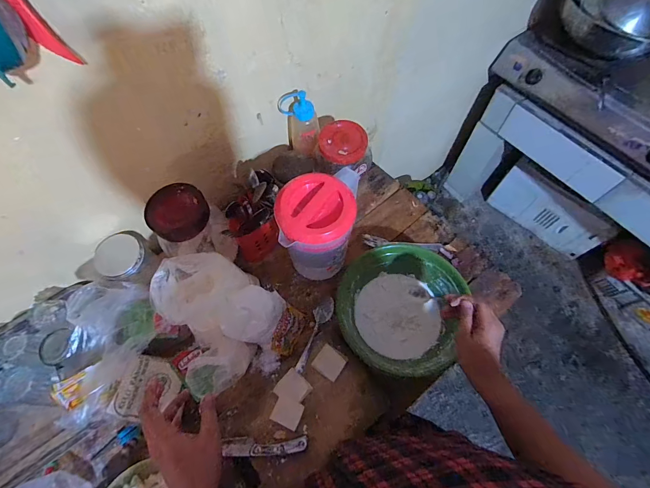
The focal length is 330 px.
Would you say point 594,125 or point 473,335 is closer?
point 473,335

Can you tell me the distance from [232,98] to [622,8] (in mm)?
1130

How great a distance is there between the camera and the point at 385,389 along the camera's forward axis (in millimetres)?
605

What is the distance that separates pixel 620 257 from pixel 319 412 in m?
1.51

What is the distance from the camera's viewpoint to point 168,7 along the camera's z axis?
17.06 inches

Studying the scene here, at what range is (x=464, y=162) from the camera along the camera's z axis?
1.60 m

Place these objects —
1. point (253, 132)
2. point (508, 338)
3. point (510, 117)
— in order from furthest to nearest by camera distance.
point (508, 338) > point (510, 117) > point (253, 132)

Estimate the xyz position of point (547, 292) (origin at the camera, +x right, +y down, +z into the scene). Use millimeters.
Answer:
(1027, 222, 1556)

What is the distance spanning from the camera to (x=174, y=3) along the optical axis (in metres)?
0.43

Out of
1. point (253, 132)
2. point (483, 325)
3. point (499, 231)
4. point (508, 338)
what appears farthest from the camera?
point (499, 231)

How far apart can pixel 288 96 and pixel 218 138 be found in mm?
171

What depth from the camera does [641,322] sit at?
146.6cm

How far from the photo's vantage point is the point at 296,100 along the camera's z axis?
0.69 m

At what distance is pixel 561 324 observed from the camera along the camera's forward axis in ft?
4.92

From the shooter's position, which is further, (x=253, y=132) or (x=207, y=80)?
(x=253, y=132)

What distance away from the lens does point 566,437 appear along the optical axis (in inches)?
52.68

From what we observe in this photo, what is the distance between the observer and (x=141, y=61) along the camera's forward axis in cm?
45.6

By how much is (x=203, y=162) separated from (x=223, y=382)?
0.42 m

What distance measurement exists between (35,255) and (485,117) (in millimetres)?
1498

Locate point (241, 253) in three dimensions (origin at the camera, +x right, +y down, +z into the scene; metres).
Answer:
(-0.177, 0.020, 0.700)

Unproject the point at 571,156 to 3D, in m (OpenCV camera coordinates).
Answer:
(0.835, -0.297, 1.135)

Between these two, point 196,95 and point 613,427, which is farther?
point 613,427

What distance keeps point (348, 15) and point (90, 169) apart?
1.787 feet
